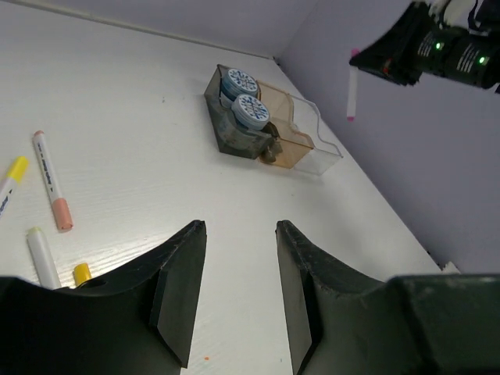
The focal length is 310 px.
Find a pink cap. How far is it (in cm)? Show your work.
Pixel: (59, 205)
Edge pixels: (58, 198), (66, 229)
Apparent size = √((66 − 58)² + (229 − 198)²) = 32 px
True size ≈ 3.3 cm
Depth = focal length × true size ÷ apparent size = 310 × 3.3 ÷ 32 = 32.0 cm
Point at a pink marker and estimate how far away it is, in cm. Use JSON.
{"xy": [353, 70], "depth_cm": 50.4}
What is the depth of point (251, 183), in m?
0.493
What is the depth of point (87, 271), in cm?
27.9
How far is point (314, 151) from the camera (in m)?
0.559
